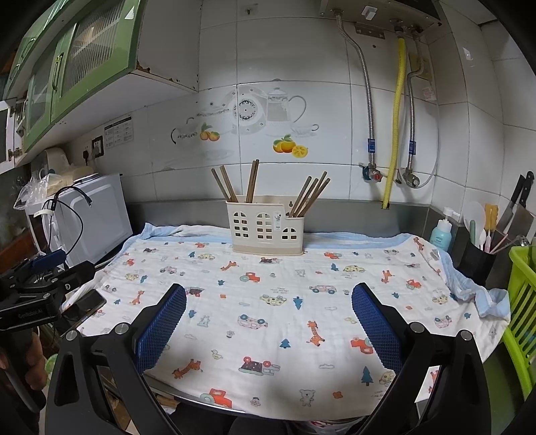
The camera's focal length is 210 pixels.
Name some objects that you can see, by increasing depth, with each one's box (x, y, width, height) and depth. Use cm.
1. printed white cloth: [79, 229, 429, 192], 30.6 cm
2. light blue pump bottle: [429, 207, 31, 45], 42.1 cm
3. beige plastic utensil holder: [226, 195, 78, 61], 51.3 cm

